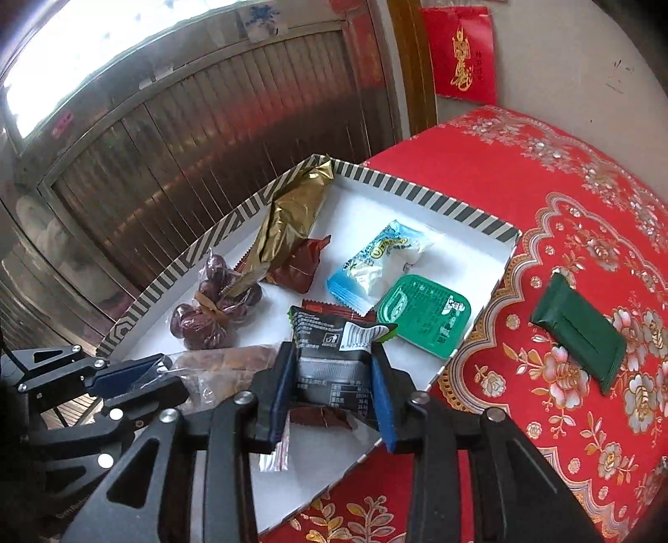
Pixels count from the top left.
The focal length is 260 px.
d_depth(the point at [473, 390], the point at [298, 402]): 2.5 cm
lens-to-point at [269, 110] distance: 37.7 cm
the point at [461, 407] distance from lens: 12.3 cm
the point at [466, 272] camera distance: 17.1 cm
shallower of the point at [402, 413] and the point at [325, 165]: the point at [402, 413]
